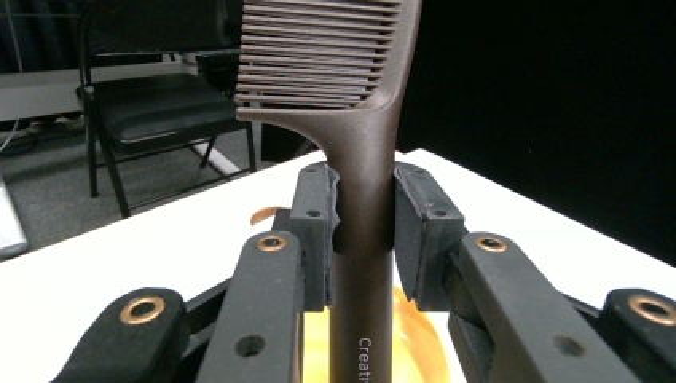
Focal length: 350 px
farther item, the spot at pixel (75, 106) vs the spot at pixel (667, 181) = spot at pixel (75, 106)
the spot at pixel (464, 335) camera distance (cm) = 7.2
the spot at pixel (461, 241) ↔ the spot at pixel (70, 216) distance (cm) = 146.8
